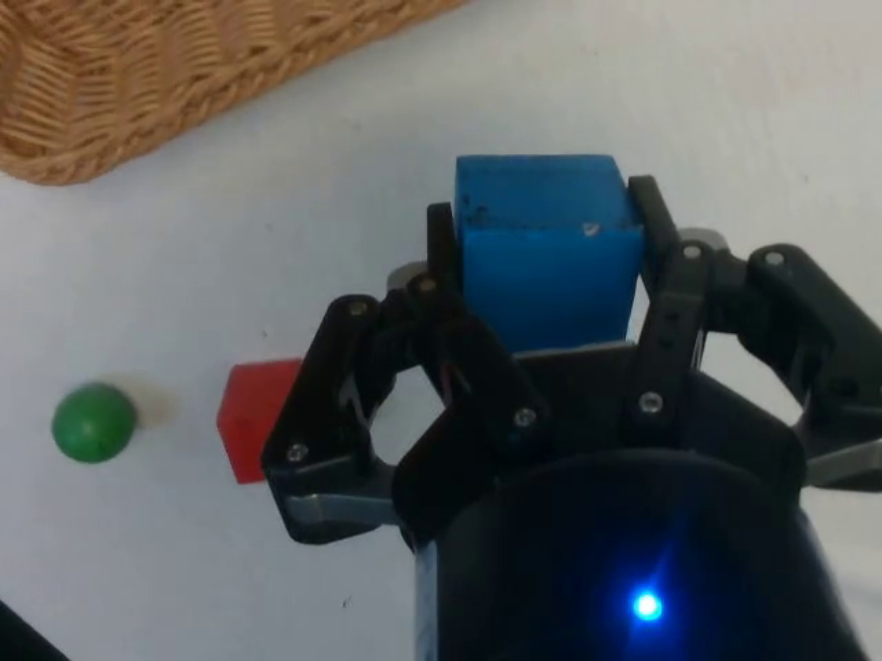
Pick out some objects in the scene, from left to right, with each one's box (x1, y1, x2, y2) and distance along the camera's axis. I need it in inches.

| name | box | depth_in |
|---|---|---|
| brown wicker basket | [0, 0, 466, 185] | 14.4 |
| green ball | [52, 383, 136, 463] | 18.4 |
| red cube | [216, 359, 302, 485] | 18.3 |

